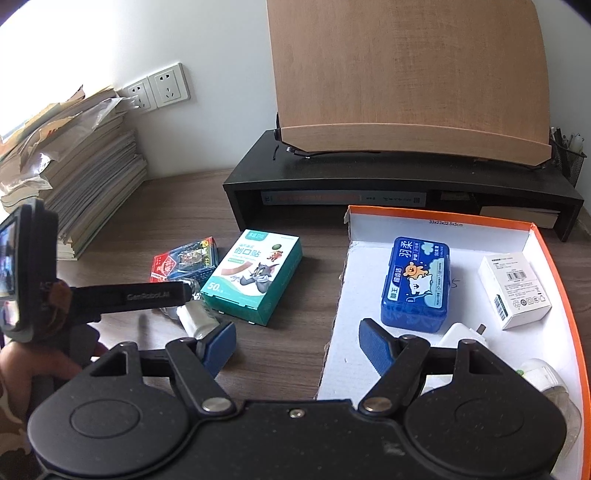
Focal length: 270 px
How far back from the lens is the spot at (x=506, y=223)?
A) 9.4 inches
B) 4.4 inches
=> A
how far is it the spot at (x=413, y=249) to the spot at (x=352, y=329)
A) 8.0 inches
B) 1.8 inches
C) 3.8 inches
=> C
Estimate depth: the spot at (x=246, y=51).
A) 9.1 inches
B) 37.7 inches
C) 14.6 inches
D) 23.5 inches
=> C
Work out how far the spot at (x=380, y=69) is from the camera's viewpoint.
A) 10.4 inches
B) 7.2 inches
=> A
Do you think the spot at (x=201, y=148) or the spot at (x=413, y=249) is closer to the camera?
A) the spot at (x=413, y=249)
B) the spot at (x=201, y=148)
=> A
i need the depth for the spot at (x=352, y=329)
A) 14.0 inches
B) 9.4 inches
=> B
